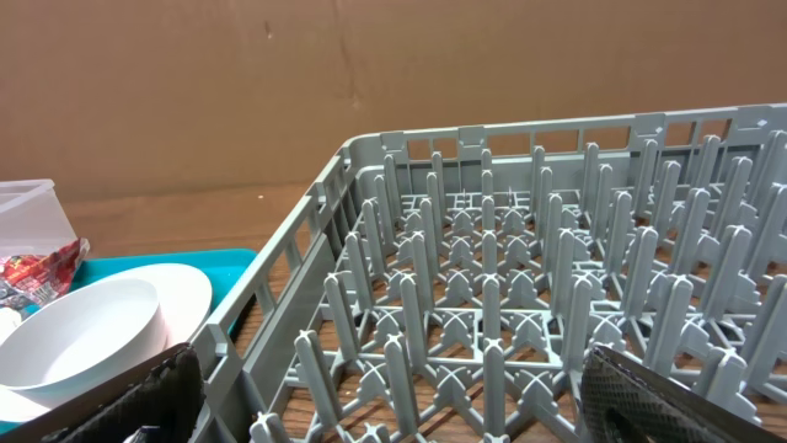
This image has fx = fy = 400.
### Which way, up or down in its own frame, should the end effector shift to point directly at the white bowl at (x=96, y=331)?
down

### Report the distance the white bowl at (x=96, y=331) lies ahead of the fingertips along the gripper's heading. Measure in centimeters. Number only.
22.1

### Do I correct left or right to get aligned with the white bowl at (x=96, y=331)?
left

